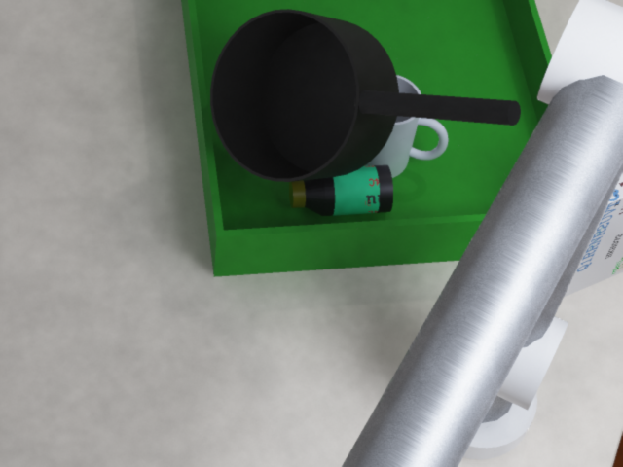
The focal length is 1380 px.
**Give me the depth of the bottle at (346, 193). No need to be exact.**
145 cm.

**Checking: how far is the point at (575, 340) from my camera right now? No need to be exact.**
143 cm.

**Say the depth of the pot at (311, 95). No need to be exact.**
145 cm.

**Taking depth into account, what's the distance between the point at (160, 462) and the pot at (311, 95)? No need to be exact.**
41 cm.

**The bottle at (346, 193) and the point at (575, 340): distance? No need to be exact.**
28 cm.

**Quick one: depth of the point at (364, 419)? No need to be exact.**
136 cm.

